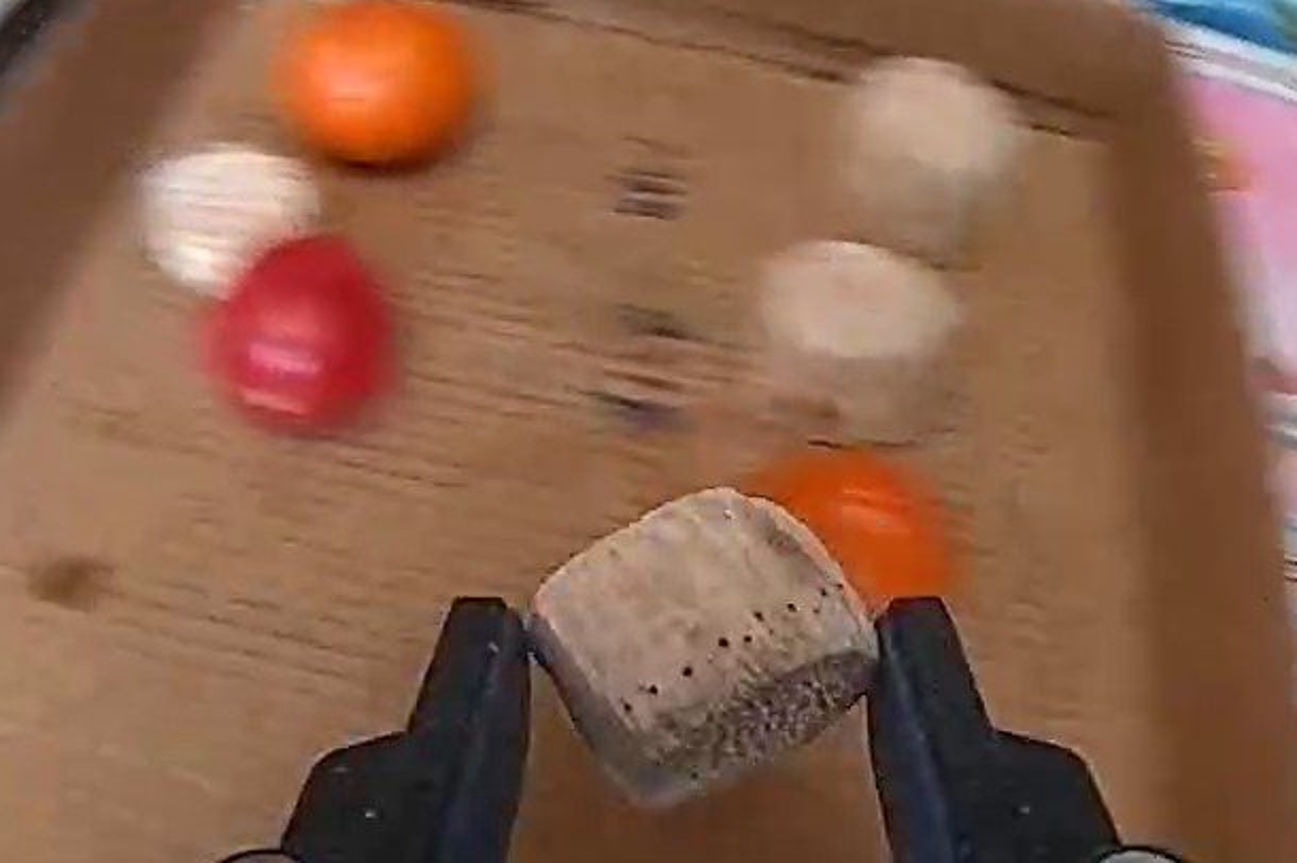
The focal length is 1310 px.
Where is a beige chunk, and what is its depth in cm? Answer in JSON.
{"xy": [702, 674], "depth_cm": 11.0}
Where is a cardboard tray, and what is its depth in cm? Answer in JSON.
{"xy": [198, 691], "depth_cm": 17.2}
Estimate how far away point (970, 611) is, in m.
0.201
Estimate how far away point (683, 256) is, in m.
0.240
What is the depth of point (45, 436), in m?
0.195
